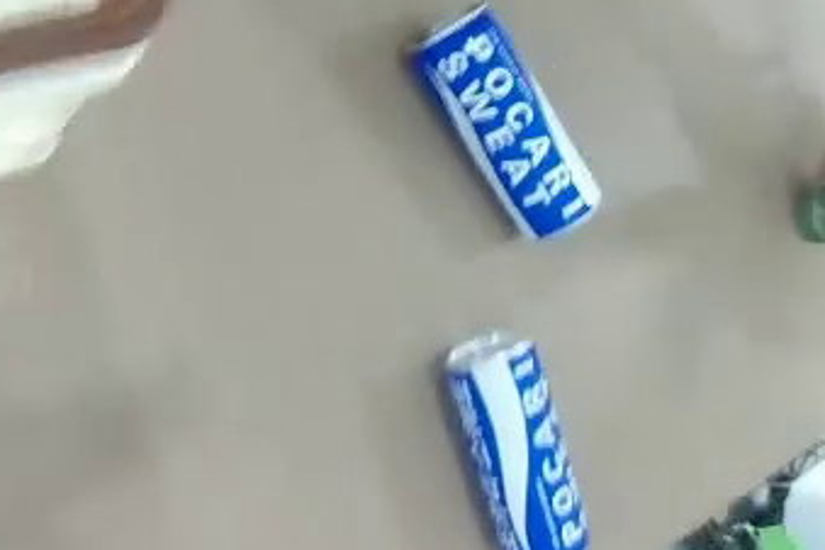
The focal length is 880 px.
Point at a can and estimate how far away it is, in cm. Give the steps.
Pixel: (504, 405)
Edge pixels: (471, 465), (562, 438)
Apparent span = √((562 - 471)² + (465 - 438)²) = 95 px
Real span ≈ 5.7 cm
Distance from the camera = focal length × real span / apparent span = 880 × 5.7 / 95 = 52.8 cm
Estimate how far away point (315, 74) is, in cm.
47.4
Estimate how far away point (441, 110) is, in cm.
53.3
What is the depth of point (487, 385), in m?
0.495
